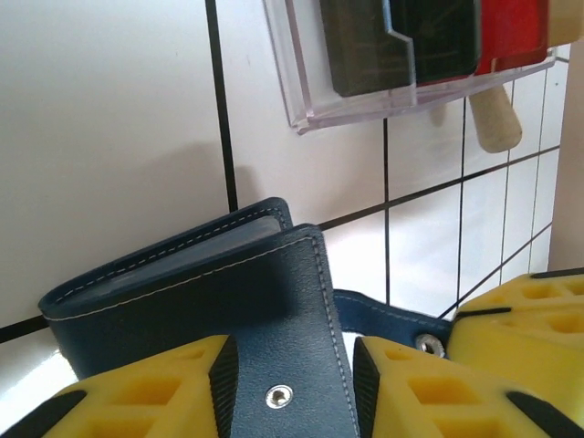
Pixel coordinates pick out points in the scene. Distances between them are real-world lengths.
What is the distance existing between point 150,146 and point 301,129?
0.208 feet

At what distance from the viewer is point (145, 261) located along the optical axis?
0.357 feet

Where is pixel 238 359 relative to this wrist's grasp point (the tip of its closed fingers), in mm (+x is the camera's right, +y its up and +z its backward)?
(-16, -5, -10)

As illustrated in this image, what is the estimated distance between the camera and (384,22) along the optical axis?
0.405 ft

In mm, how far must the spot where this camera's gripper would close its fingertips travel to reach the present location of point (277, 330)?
12

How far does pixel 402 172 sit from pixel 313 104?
0.083 metres

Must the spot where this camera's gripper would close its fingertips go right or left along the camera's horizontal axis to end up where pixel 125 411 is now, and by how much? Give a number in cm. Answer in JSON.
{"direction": "left", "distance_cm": 2.8}

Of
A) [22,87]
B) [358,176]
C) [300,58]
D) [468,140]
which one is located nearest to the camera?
[22,87]

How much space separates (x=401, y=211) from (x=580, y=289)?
10.5cm

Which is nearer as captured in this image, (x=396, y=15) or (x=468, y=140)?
(x=396, y=15)

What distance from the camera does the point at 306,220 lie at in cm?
16.0

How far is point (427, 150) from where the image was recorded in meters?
0.226

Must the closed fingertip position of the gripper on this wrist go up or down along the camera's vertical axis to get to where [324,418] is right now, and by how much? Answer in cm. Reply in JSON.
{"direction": "down", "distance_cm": 3.2}

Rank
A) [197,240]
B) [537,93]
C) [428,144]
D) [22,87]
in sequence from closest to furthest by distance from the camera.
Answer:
[22,87], [197,240], [428,144], [537,93]

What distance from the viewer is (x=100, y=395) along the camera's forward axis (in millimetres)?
63

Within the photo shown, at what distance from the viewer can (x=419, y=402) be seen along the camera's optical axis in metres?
0.060

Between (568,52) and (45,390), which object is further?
(568,52)

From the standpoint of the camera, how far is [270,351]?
0.106 m

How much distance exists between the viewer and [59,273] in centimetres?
9.8

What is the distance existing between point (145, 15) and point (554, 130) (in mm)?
486

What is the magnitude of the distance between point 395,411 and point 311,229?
52 mm

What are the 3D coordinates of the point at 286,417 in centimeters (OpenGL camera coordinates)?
(-0.1, -6.3, -11.5)

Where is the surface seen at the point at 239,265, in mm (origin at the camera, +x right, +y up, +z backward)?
(-13, -12, -96)

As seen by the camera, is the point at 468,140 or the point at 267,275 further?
the point at 468,140

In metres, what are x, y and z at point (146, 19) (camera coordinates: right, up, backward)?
(-0.042, 0.059, -0.105)

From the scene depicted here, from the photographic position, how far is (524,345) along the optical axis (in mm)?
97

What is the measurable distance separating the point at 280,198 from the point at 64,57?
3.25 inches
